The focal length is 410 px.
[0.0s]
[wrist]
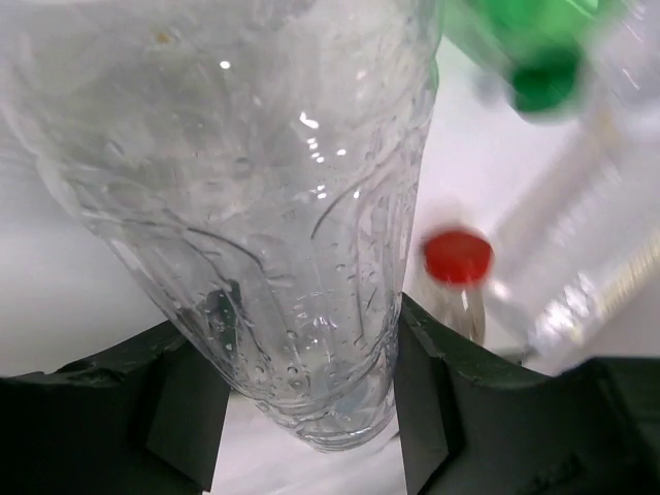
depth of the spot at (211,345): 11.2 cm
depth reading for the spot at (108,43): 11.4 cm
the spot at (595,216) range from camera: 25.9 cm
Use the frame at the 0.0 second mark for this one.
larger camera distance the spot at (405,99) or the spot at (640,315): the spot at (640,315)
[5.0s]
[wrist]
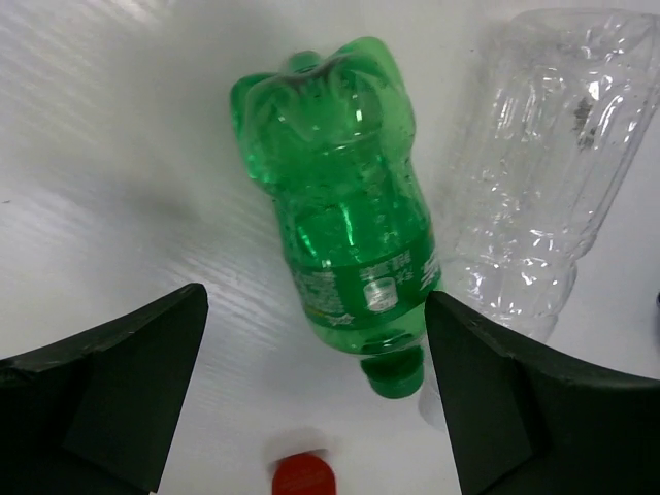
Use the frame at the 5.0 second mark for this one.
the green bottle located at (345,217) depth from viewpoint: 13.2 cm
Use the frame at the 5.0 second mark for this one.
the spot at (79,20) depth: 13.0 cm
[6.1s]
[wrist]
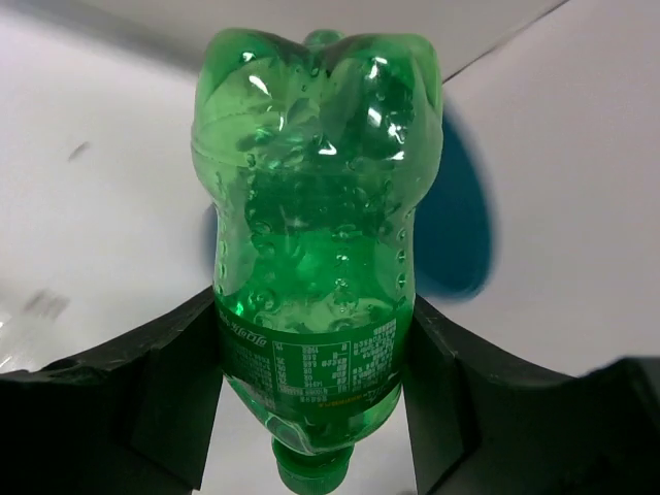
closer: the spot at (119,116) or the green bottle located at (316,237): the green bottle located at (316,237)
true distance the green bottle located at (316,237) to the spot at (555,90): 65.1 cm
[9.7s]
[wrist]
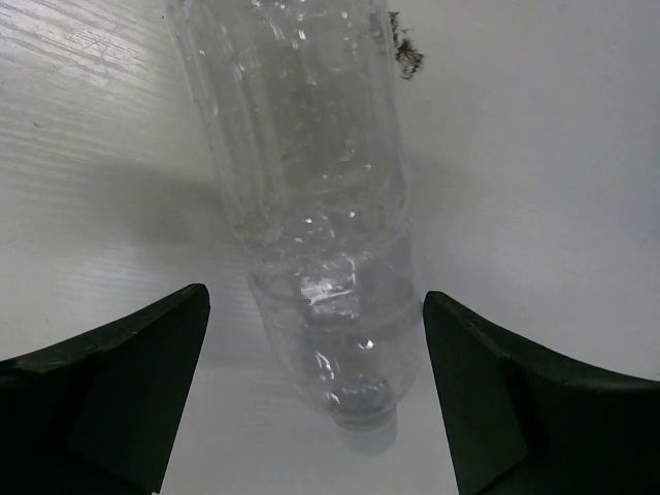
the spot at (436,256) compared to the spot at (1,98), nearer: the spot at (1,98)
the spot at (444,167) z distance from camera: 19.1 cm
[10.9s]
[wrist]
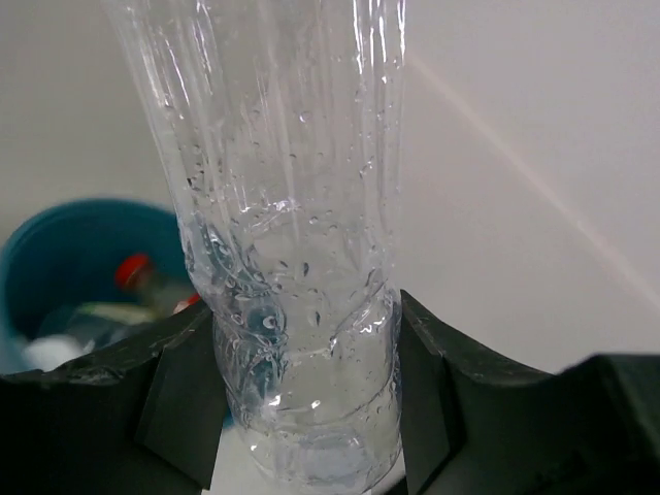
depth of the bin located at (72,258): 39.3 cm
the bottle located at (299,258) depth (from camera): 12.3 cm
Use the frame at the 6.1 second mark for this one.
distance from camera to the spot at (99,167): 44.3 cm
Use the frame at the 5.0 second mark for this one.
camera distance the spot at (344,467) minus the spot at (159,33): 14.5 cm
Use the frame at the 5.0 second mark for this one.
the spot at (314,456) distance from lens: 25.8 cm
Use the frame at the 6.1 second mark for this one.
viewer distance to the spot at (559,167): 59.3 cm
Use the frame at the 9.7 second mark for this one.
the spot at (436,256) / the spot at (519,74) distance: 9.3 cm
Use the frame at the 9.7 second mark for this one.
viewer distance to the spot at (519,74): 18.4 cm
